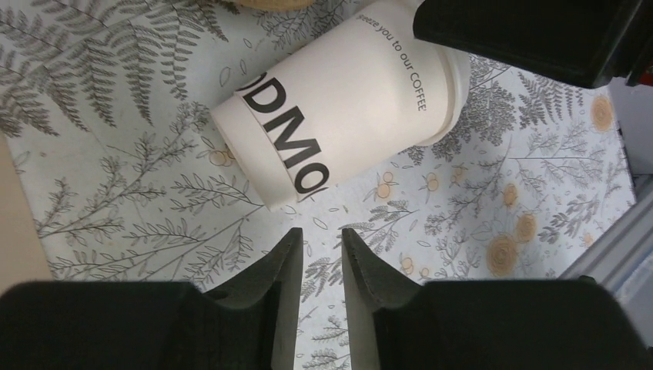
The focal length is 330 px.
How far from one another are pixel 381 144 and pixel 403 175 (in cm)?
9.5

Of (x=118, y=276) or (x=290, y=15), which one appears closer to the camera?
(x=118, y=276)

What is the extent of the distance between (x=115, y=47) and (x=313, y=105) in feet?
0.385

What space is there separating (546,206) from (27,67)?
41.0cm

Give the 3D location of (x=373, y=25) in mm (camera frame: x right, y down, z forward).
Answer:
(22, -78, 158)

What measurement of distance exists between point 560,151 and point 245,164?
337 millimetres

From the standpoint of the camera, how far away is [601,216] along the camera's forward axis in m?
0.369

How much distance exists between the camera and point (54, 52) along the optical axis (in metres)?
0.165

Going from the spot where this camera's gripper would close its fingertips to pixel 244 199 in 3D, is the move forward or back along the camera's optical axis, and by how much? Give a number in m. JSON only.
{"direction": "forward", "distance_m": 0.056}

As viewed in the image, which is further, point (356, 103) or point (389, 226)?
point (389, 226)

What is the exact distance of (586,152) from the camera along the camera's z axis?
1.169ft

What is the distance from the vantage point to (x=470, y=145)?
285 millimetres

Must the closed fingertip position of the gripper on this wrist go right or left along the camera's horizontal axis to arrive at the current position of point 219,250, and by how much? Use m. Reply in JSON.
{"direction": "left", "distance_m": 0.063}

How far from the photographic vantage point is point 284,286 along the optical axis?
0.081m

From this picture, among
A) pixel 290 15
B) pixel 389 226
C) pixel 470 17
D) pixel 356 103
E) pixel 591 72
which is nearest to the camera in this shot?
pixel 591 72

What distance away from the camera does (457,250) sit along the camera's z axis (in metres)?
0.279

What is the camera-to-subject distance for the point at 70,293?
0.108 feet

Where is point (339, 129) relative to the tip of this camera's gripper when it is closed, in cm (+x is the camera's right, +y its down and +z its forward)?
(0.7, -4.6, 0.3)

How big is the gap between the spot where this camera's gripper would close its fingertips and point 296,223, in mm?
73

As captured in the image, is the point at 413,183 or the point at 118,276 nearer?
the point at 118,276

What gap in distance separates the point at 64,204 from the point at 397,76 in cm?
17.8

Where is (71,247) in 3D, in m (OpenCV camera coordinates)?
(-0.132, 0.031, 0.169)

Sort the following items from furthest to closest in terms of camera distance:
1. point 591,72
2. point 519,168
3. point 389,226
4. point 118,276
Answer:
point 519,168 > point 389,226 > point 118,276 > point 591,72

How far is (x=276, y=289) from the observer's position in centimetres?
7.9

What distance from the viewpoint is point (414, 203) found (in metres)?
0.260

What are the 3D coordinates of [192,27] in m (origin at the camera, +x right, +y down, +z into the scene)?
(-0.080, -0.094, 0.192)

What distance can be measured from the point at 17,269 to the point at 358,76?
0.620 ft
